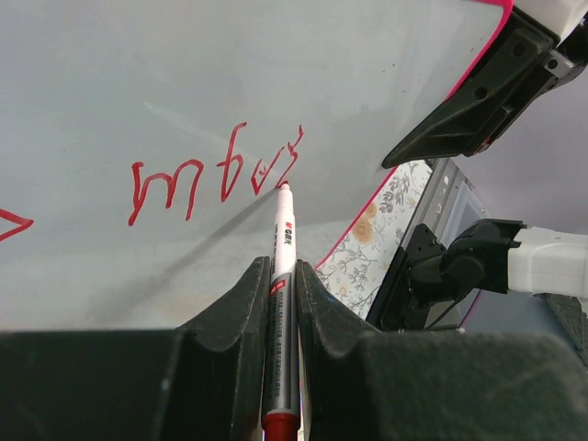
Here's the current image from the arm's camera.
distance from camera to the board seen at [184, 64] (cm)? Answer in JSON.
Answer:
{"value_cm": 10.1}
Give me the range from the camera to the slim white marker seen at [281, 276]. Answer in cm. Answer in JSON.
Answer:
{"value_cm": 12.6}
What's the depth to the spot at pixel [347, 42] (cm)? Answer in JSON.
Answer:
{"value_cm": 13.8}
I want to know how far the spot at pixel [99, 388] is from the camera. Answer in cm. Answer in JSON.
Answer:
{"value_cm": 3.1}
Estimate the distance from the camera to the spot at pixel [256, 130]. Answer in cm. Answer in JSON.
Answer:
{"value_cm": 14.4}
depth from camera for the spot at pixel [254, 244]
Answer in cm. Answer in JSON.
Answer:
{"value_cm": 23.3}
